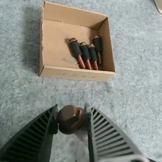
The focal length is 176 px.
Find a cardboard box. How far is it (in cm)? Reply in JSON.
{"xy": [75, 75], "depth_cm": 36.5}
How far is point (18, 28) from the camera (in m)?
0.388
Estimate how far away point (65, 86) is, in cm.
37.8
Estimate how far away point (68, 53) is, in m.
0.407
